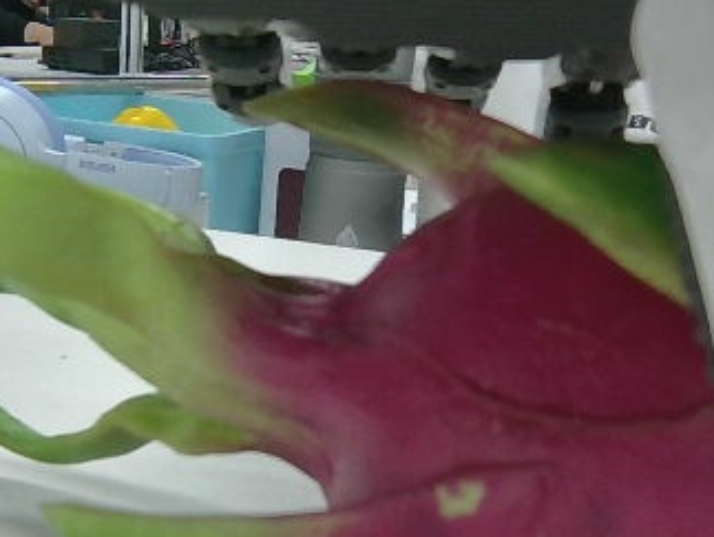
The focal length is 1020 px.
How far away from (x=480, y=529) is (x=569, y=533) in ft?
0.037

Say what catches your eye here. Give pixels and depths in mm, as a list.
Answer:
- fruit [538,522]: 129 mm

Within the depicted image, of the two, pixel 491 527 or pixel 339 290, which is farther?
pixel 339 290

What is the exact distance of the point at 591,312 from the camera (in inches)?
5.13

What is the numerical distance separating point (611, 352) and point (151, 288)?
0.071 m

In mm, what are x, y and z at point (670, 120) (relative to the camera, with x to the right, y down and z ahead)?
(24, -11, 79)

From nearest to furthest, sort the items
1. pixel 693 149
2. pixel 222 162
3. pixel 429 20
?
pixel 693 149, pixel 429 20, pixel 222 162

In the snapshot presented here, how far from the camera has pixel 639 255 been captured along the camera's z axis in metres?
0.125

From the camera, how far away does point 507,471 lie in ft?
0.426

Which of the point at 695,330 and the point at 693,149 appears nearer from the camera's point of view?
the point at 693,149

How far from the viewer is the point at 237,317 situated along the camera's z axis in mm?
157

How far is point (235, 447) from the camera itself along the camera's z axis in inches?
7.36

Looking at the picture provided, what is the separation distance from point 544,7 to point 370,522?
0.235 feet

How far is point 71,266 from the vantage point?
0.160 metres

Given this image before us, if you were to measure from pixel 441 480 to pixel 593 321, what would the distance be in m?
0.029

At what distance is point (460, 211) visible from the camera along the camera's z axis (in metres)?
0.148

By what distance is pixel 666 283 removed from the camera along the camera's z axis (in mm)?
125

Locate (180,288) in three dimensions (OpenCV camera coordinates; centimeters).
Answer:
(-2.7, 0.3, 15.8)
